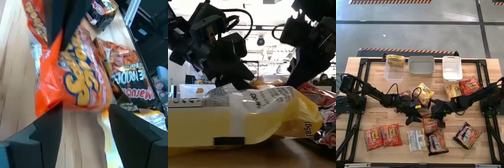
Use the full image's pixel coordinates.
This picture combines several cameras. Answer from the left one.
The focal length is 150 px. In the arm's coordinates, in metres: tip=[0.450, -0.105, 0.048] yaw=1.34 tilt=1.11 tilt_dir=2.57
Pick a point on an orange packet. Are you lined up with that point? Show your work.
Orange packet: at (75, 74)
Going straight down, the gripper lands at: (52, 134)
Error right in the image ≈ -0.012 m (measured in the arm's xy plane; from this camera angle, the point appears right of the landing spot)
Error up in the image ≈ 0.029 m
Image right, in the arm's axes = (cos(yaw), sin(yaw)) = (cos(1.34), sin(1.34)) = (0.229, 0.973)
Image up, in the arm's axes = (-sin(yaw), cos(yaw)) = (-0.973, 0.229)
Move = error right × image right + error up × image up = -0.012 × (0.229, 0.973) + 0.029 × (-0.973, 0.229) = (-0.031, -0.005) m
New position = tip + move = (0.450, -0.105) + (-0.031, -0.005) = (0.419, -0.110) m
Length of the move = √((-0.031)² + (-0.005)²) = 0.031 m
Lined up (within 0.02 m)? 0.031 ≥ 0.02, so no
